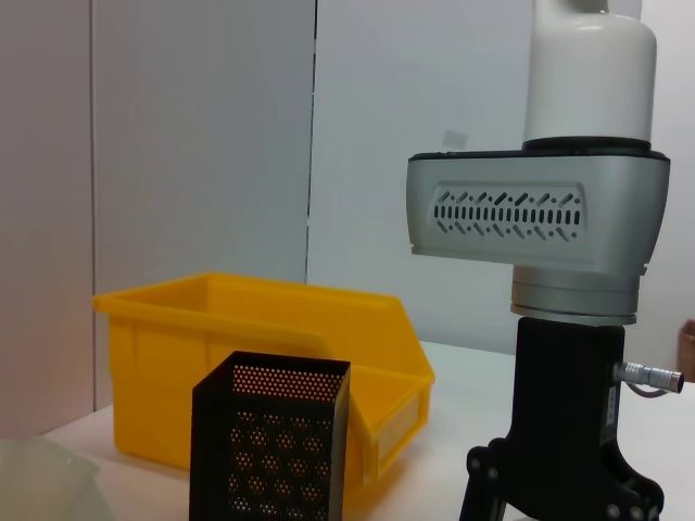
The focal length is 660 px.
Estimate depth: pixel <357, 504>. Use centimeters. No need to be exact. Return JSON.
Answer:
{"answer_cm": 44}
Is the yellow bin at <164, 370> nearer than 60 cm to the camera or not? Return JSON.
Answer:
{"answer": true}
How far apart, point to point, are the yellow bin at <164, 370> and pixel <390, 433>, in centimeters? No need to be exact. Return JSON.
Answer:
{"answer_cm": 16}
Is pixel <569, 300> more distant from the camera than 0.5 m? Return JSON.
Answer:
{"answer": false}
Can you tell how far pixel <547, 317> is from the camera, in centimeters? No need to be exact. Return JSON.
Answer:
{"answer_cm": 26}
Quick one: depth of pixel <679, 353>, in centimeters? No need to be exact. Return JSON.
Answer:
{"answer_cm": 248}
